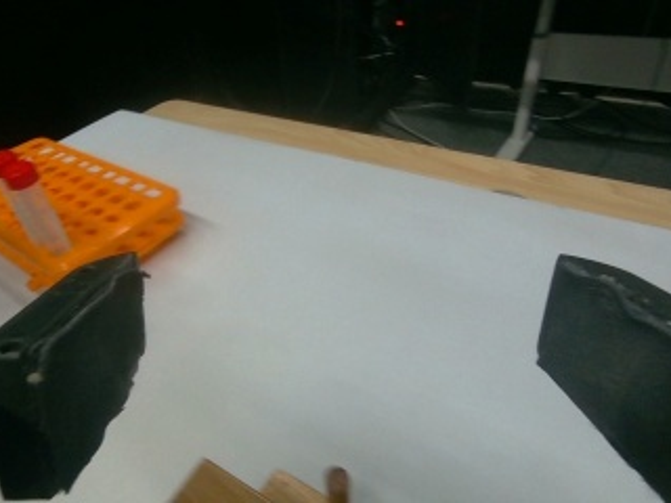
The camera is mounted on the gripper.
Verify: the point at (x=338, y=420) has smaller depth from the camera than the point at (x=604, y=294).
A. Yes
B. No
B
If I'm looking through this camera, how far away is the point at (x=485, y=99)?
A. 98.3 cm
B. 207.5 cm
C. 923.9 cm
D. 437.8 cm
B
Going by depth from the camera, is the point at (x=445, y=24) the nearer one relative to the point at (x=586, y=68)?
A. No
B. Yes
A
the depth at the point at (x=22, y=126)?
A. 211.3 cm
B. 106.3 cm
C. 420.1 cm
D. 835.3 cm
B
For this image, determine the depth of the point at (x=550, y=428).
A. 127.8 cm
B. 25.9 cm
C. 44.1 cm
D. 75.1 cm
B
